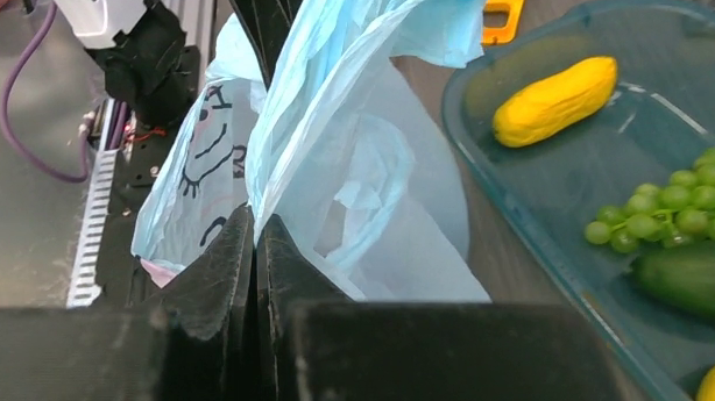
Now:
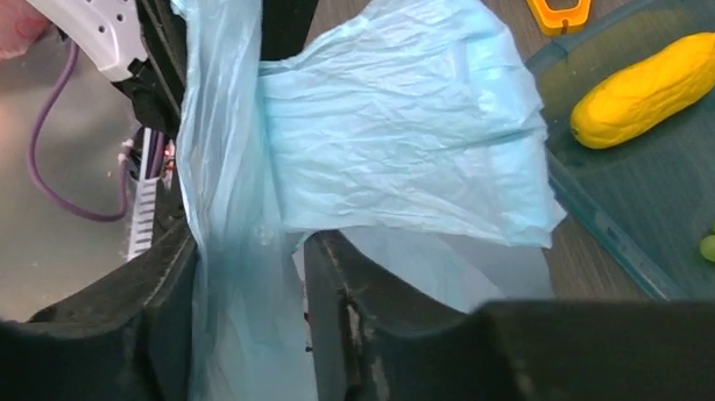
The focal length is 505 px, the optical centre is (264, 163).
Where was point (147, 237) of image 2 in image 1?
[103, 204]
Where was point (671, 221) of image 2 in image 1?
[566, 210]
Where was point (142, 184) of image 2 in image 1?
[101, 154]
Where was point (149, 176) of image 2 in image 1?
[109, 147]
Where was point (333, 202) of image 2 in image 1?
moved
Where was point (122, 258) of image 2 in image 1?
[77, 222]
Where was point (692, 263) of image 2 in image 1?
[578, 244]
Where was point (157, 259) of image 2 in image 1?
on the gripper
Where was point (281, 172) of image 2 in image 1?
moved
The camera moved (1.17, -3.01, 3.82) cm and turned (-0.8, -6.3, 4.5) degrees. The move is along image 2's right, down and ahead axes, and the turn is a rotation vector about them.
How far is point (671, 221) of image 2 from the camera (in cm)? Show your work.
In image 1: (566, 210)
Lens distortion: small
Corrected for the turn = (566, 210) rotated by (0.8, 6.3, -4.5) degrees = (649, 178)
Parallax in y = 178 - 221 = -43 px
Pixels from centre = 178 - 163 = 15 px
Depth = (focal length * move down - pixels from centre * move ahead) / parallax = (505 * (-3.01) - 15 * 3.82) / (-43) = (-1520.05 - 57.3) / (-43) = -1577.35 / (-43) = 36.7 cm
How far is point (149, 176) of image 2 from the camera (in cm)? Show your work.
In image 1: (109, 147)
Lens distortion: small
Corrected for the turn = (109, 147) rotated by (0.8, 6.3, -4.5) degrees = (167, 150)
Parallax in y = 150 - 176 = -26 px
Pixels from centre = 150 - 163 = -13 px
Depth = (focal length * move down - pixels from centre * move ahead) / parallax = (505 * (-3.01) - (-13) * 3.82) / (-26) = (-1520.05 - (-49.66)) / (-26) = -1470.39 / (-26) = 56.6 cm
